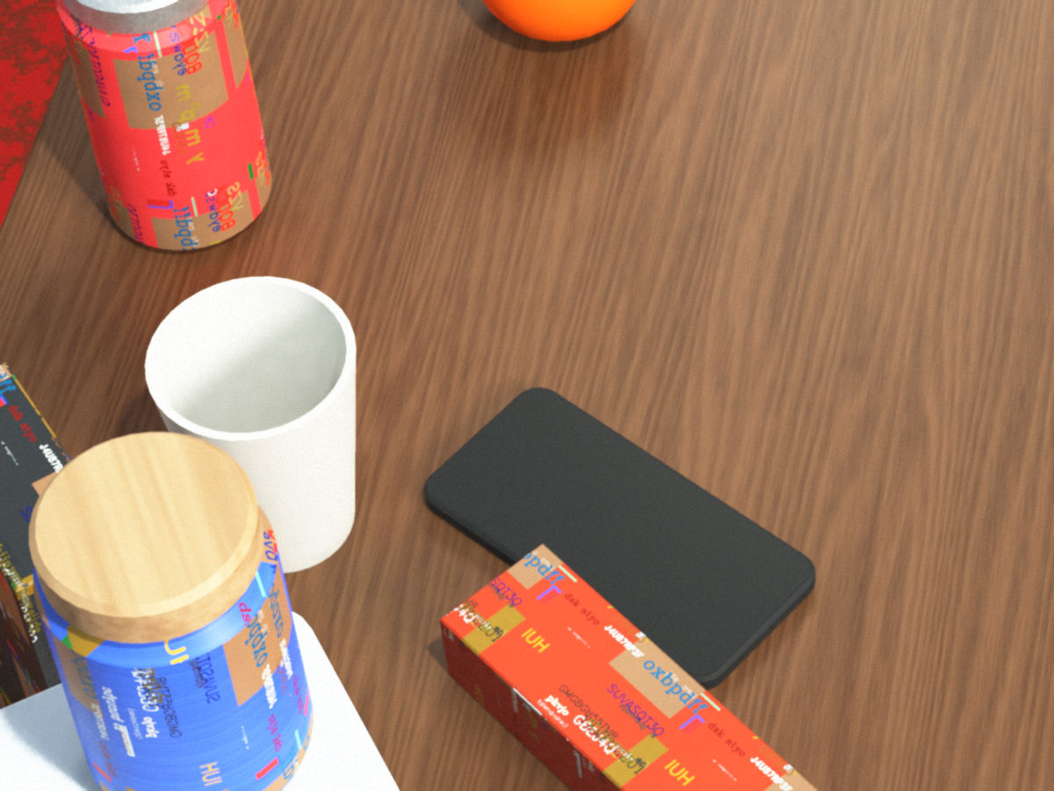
(1) Work out how far the cup near column 265, row 383 is from the jar near column 170, row 619.
Solution: 0.46 m
(2) Quick one: depth of the spot at column 283, row 324?
Solution: 1.24 m
(3) What distance is there between the phone near column 623, row 531 and the spot at column 60, row 37?
Solution: 1.17 m
